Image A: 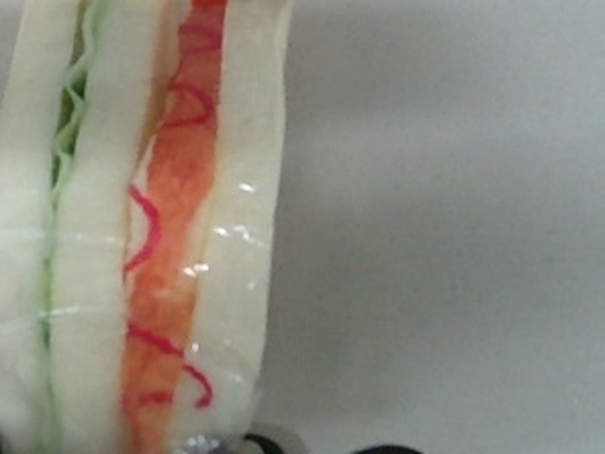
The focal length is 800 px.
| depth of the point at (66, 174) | 4.8 inches |
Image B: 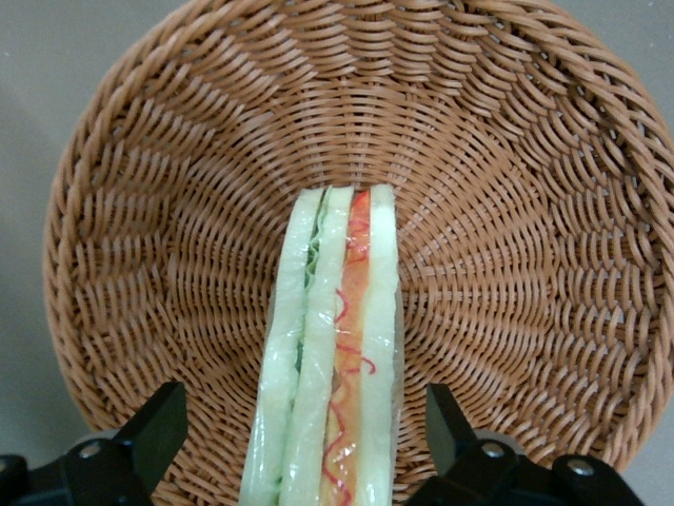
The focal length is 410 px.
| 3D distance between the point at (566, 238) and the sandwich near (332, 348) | 5.5 inches |
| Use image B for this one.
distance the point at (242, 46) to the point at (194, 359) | 6.7 inches |
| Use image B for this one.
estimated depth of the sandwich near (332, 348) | 6.1 inches |
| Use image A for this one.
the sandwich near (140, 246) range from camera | 4.7 inches |
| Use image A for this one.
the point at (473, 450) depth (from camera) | 9.3 inches |
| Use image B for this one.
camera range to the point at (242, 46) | 7.1 inches |
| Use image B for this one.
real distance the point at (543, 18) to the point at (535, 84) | 1.1 inches |
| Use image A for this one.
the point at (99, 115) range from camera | 5.0 inches |
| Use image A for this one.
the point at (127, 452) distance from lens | 4.6 inches |
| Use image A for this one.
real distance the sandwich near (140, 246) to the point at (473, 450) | 5.8 inches |
